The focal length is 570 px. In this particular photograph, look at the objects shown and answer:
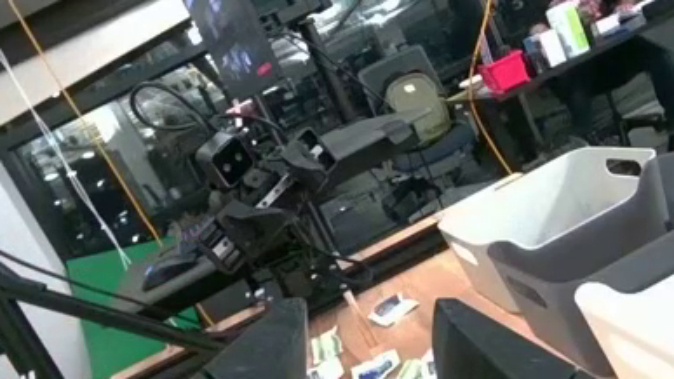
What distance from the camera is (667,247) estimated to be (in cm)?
36.4

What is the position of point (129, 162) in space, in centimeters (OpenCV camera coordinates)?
(-116.5, -15.0, 317.9)

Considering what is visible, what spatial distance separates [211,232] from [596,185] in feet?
1.371

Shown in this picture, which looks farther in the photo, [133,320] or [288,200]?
[133,320]

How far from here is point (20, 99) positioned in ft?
9.660

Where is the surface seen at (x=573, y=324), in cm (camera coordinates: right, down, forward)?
(15.9, 9.1, 38.0)

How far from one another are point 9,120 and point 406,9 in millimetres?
2311

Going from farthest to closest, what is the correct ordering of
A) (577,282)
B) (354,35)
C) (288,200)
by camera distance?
(354,35)
(288,200)
(577,282)

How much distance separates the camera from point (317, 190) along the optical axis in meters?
0.604

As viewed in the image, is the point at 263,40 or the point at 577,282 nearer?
the point at 577,282

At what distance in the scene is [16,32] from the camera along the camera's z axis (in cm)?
295.7

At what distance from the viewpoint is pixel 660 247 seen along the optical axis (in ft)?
1.191

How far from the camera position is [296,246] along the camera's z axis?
2.462 feet

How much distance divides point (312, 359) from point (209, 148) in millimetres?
255

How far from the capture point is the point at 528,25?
2610 mm

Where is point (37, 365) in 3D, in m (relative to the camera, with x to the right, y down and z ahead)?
(-0.390, 0.230, 0.714)

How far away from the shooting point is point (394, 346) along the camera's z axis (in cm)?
56.4

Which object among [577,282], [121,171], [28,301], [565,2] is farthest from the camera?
[121,171]

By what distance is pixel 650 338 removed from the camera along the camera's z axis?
27.1 centimetres

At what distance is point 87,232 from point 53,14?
3.838ft

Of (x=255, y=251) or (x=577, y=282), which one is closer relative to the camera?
(x=577, y=282)

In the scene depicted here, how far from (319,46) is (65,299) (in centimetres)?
108.3

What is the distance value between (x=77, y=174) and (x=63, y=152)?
13.9 centimetres
